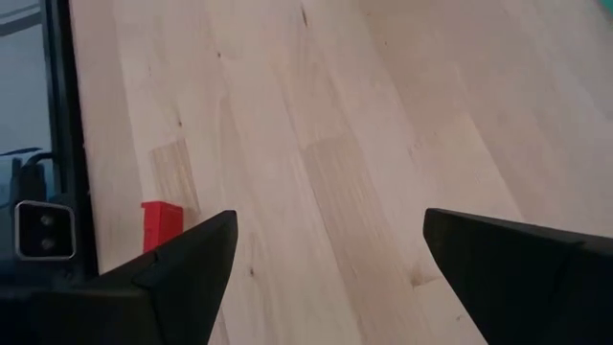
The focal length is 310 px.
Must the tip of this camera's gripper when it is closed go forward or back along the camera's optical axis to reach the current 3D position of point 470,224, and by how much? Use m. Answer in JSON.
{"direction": "back", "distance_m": 0.027}

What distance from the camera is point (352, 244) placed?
0.237 meters

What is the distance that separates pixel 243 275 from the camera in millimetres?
240

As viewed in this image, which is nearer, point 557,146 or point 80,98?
point 557,146

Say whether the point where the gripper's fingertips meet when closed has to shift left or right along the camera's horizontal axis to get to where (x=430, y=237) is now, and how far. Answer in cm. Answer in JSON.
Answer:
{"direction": "right", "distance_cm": 3.2}

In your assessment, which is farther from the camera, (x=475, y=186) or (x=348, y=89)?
(x=348, y=89)

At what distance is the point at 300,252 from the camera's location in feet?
0.787

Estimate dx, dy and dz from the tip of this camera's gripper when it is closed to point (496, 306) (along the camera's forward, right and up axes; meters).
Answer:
(-0.035, 0.035, -0.014)

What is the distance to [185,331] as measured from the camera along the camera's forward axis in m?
0.071

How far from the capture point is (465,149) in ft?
0.807

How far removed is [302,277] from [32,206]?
0.666ft

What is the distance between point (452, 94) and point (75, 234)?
0.330 metres

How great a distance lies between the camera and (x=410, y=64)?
0.270m

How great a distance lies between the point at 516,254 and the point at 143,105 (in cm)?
30.8

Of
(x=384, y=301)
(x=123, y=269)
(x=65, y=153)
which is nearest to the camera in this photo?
(x=123, y=269)

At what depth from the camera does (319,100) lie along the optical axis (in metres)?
0.271

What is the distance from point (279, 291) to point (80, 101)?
26.4 cm

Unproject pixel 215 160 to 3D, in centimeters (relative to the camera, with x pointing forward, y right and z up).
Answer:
(26.7, -7.8, 0.9)

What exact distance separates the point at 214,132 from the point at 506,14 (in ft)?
0.914

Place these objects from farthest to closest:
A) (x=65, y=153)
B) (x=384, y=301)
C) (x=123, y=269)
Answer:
(x=65, y=153) > (x=384, y=301) > (x=123, y=269)

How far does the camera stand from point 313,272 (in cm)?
23.5

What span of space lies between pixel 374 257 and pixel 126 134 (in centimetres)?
24.3

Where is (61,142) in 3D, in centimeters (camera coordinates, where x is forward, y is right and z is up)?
(28.6, -22.6, 2.6)

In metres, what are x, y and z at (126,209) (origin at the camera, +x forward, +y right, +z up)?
(0.265, -0.153, -0.033)

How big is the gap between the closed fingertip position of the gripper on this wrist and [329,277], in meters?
0.138

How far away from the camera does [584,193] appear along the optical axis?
0.748 ft
